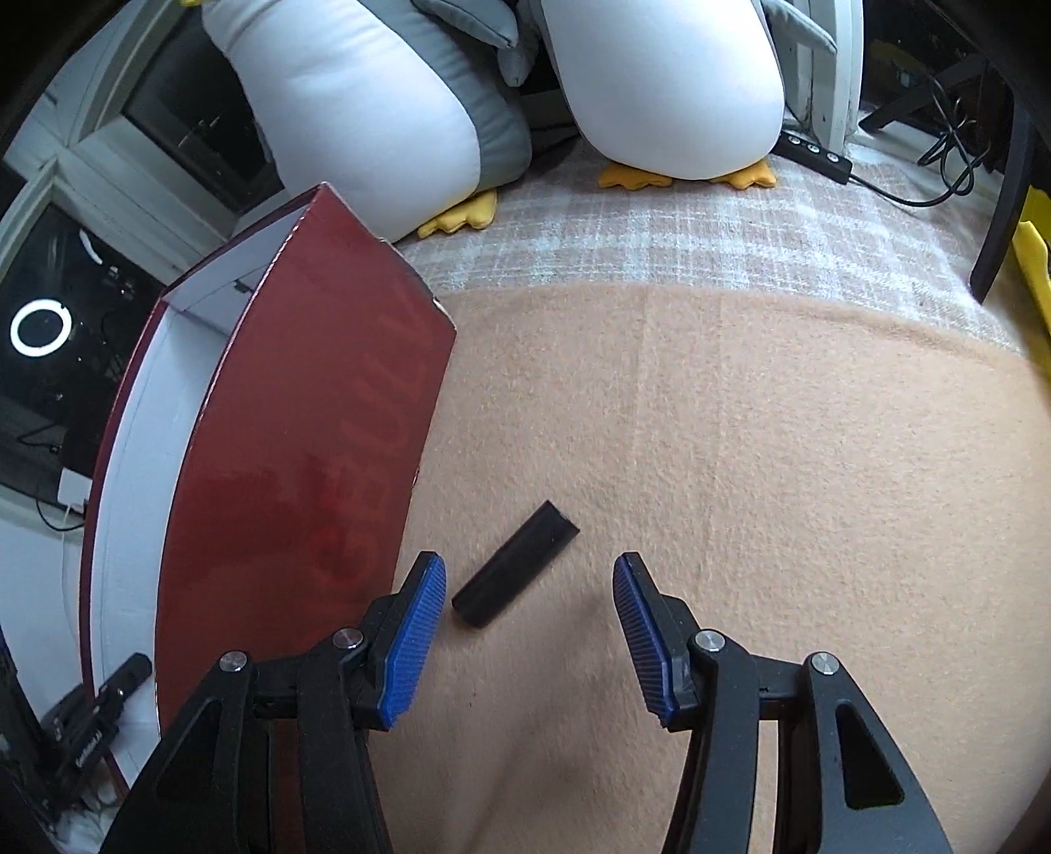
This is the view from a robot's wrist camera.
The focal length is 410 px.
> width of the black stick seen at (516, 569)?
17 mm.
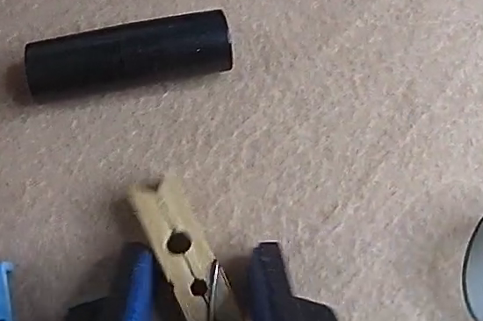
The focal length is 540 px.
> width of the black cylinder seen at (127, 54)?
16 mm.
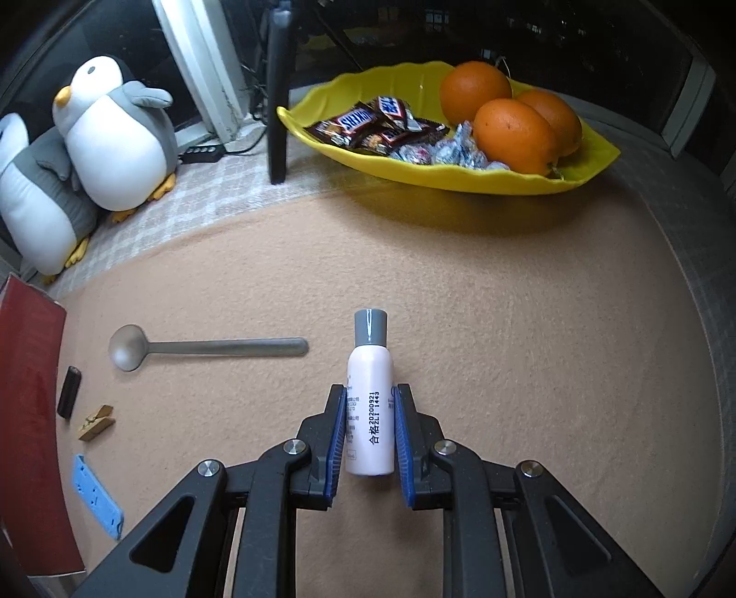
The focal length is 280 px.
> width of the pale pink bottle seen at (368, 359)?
18 mm.
